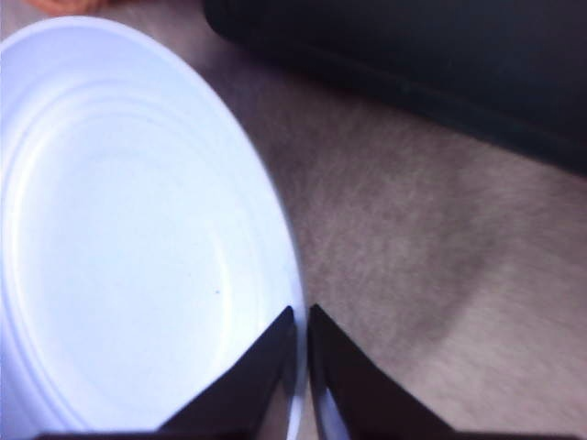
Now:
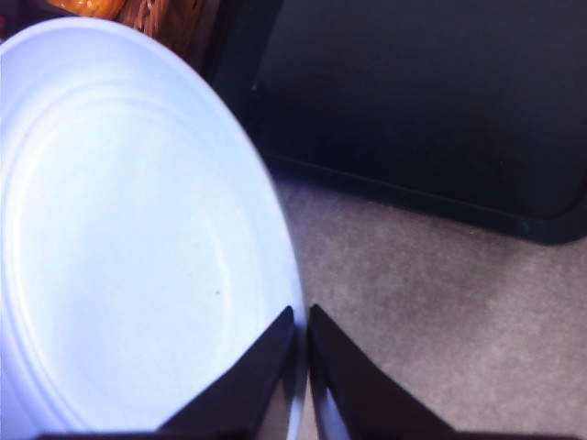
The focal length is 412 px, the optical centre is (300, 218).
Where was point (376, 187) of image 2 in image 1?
[462, 114]
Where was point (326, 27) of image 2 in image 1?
out of view
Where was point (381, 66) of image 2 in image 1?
out of view
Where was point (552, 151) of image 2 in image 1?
out of view
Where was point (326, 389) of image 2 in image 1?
on the gripper
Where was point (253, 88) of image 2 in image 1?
out of view
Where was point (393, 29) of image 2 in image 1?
out of view
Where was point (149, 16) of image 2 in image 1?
out of view
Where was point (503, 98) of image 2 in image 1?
out of view
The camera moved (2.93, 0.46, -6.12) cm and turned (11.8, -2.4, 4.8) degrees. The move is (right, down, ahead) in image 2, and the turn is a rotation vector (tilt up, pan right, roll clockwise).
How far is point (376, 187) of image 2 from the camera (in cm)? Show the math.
Same point in image 1: (462, 114)
Lens distortion: small
Corrected for the turn = (462, 114) rotated by (-11.8, 2.4, -4.8) degrees = (471, 186)
Shift in x = 471 - 376 = 95 px
Pixels from centre = 471 - 300 = 171 px
Depth = (focal length × move right - pixels from centre × move ahead) / shift = (412 × 2.93 - 171 × (-6.12)) / 95 = (1207.16 - (-1046.52)) / 95 = 2253.68 / 95 = 23.7 cm
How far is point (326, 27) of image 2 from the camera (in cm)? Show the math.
Same point in image 1: out of view, so can't triangulate
Depth by eye ≈ 27.1 cm
